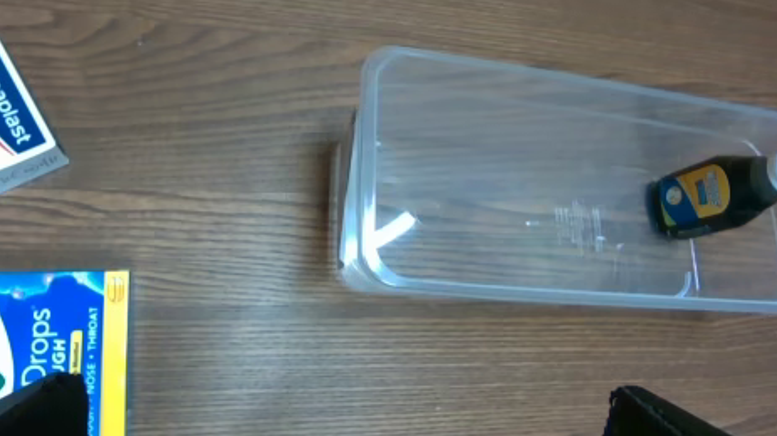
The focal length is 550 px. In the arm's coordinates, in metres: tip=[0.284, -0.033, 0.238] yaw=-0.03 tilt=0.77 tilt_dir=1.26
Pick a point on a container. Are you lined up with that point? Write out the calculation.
Container: pixel (500, 160)
Where the gripper would land if lowered vertically: (235, 377)
Offset right in the image ≈ 0.188 m
Offset up in the image ≈ 0.158 m
Image right, in the arm's axes = (cos(yaw), sin(yaw)) = (cos(-0.03), sin(-0.03)) = (1.000, -0.030)
Image up, in the arm's axes = (-sin(yaw), cos(yaw)) = (0.030, 1.000)
Move = offset right × image right + offset up × image up = 0.188 × (1.000, -0.030) + 0.158 × (0.030, 1.000) = (0.193, 0.152) m
New position = tip + move = (0.284, -0.033) + (0.193, 0.152) = (0.477, 0.119) m
Length of the move = √(0.193² + 0.152²) = 0.246 m
Lined up (within 0.02 m)? 0.246 ≥ 0.02, so no
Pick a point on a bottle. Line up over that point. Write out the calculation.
Bottle: pixel (717, 193)
Where the gripper would land if lowered vertically: (235, 377)
Offset right in the image ≈ 0.315 m
Offset up in the image ≈ 0.123 m
Image right, in the arm's axes = (cos(yaw), sin(yaw)) = (cos(-0.03), sin(-0.03)) = (1.000, -0.030)
Image up, in the arm's axes = (-sin(yaw), cos(yaw)) = (0.030, 1.000)
Move = offset right × image right + offset up × image up = 0.315 × (1.000, -0.030) + 0.123 × (0.030, 1.000) = (0.319, 0.114) m
New position = tip + move = (0.284, -0.033) + (0.319, 0.114) = (0.603, 0.081) m
Length of the move = √(0.319² + 0.114²) = 0.339 m
Lined up before the move (within 0.02 m)? 0.339 ≥ 0.02, so no
